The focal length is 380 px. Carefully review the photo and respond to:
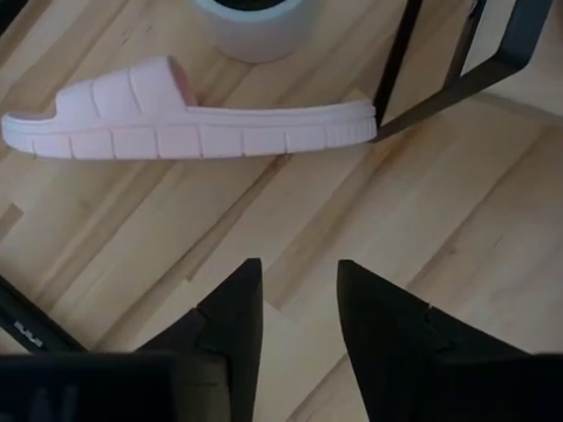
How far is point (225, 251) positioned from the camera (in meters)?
0.310

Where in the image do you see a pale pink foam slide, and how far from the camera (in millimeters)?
(182,111), 217 millimeters

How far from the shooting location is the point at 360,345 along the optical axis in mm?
87

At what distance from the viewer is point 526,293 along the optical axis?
1.020ft

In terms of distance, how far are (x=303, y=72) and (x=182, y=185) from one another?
0.440 ft

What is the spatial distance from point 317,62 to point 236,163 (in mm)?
104

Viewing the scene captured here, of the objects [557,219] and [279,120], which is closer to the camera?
[279,120]

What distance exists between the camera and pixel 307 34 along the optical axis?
30.5cm

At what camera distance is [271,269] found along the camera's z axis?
310mm

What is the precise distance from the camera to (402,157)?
0.308m

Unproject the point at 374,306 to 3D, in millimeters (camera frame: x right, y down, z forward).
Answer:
(19, 20, 78)

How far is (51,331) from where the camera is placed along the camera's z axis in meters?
0.301

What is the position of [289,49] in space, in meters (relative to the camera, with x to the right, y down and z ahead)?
(0.006, -0.125, 0.296)

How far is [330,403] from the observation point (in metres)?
0.313

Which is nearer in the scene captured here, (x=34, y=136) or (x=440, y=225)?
(x=34, y=136)

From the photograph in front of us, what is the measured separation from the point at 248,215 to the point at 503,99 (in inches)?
7.71

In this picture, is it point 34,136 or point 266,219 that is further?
point 266,219

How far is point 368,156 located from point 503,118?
0.110m
